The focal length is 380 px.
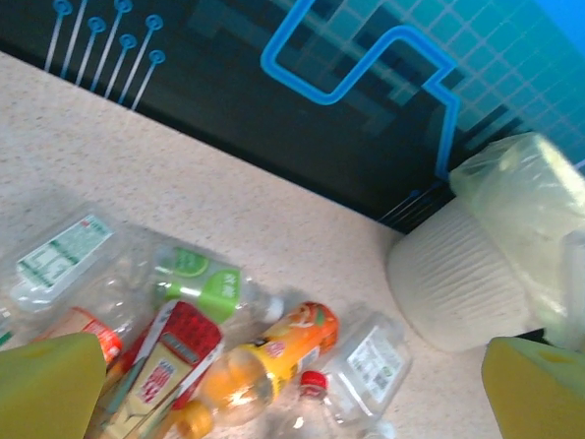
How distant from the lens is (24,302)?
0.890ft

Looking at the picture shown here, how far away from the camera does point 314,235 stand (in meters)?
0.61

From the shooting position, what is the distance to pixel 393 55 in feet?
1.66

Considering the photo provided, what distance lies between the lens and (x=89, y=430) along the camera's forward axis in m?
0.25

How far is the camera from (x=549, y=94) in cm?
57.6

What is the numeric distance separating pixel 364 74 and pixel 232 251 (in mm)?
300

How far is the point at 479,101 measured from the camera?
1.891ft

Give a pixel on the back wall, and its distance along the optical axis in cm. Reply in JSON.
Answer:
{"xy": [267, 97], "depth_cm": 53.8}

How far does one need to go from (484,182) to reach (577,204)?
123 millimetres

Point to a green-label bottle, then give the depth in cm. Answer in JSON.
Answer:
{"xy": [204, 280], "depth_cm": 37.2}

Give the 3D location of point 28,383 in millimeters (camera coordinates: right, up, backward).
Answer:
(-48, -30, -69)

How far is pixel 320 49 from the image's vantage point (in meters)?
0.49

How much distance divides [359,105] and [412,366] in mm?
399

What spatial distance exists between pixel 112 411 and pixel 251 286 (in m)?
0.18

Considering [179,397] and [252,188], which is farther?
[252,188]

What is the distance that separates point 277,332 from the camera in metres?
0.40

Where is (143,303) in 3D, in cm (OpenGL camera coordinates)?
(-12.9, -7.2, -32.7)

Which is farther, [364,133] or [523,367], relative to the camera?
[364,133]

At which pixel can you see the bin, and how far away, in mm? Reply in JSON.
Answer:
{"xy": [453, 283], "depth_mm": 571}

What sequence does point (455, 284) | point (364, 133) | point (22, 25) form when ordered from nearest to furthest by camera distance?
point (22, 25), point (455, 284), point (364, 133)
